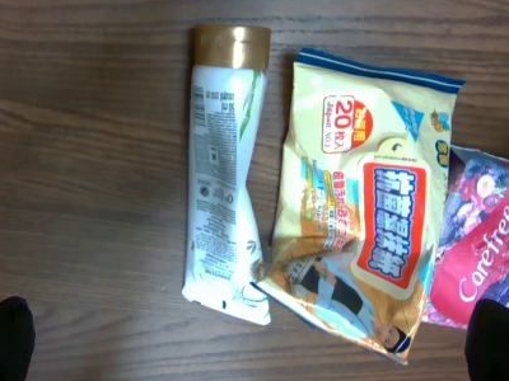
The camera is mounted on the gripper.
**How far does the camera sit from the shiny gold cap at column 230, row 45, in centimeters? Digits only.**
24.6

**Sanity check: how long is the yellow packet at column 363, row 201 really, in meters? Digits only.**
0.185

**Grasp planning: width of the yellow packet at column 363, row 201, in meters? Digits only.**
0.113

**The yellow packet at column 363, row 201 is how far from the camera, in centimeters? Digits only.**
28.8

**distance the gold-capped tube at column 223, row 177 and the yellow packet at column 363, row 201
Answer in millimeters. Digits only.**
100

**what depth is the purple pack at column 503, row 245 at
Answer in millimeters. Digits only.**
290

